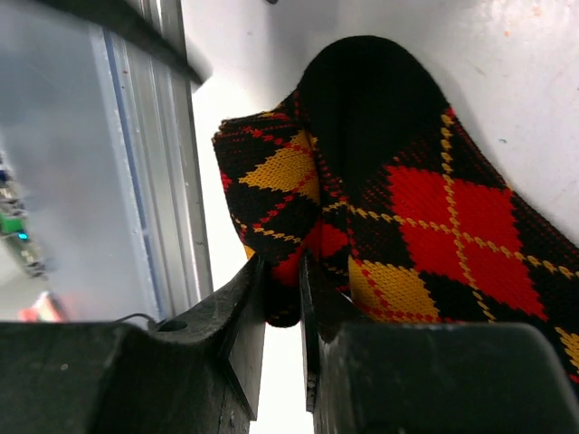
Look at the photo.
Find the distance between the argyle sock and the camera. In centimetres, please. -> 11.7 cm.
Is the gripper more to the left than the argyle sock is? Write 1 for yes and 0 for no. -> 1
